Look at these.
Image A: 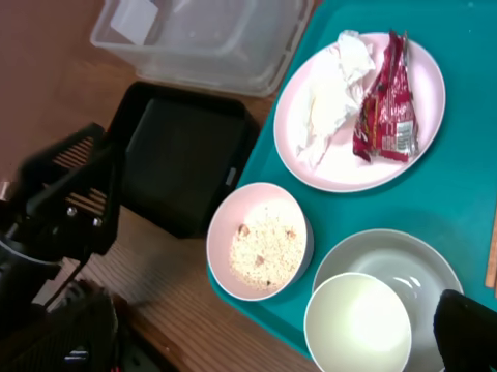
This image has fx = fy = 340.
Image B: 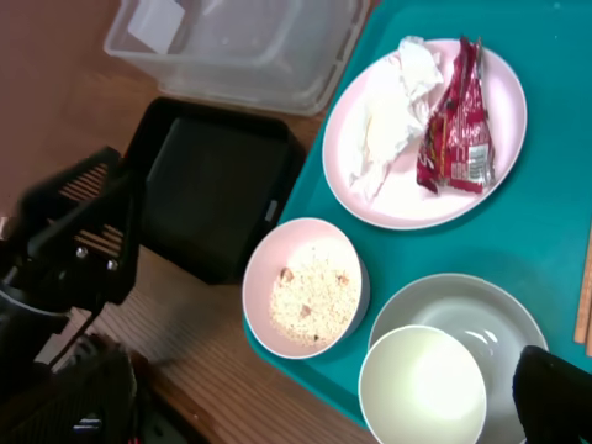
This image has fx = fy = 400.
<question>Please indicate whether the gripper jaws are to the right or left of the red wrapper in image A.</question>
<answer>left</answer>
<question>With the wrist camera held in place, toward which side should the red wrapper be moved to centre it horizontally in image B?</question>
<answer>left</answer>
